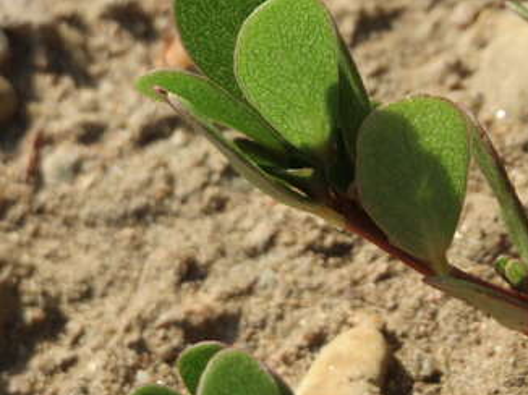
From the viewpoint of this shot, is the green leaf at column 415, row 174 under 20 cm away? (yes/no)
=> Yes
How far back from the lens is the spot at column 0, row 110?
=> 21.2 cm
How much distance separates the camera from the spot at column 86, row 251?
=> 19.9 cm
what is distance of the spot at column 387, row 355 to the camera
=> 18.2 cm
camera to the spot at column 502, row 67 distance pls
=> 20.8 cm
